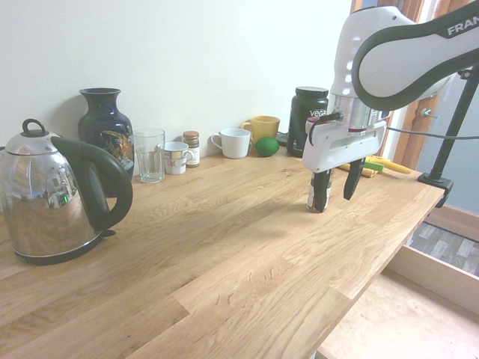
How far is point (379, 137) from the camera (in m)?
0.584
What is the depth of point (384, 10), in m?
0.429
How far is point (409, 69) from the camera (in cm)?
33.9
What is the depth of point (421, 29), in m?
0.326
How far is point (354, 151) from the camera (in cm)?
55.3
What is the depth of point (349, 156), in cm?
55.0
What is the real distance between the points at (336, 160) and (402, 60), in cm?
21.8
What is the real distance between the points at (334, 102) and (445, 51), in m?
0.199
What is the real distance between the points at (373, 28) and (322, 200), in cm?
30.1
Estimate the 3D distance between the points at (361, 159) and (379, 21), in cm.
25.4
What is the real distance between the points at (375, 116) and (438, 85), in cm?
11.2
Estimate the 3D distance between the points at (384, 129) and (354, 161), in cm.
8.3
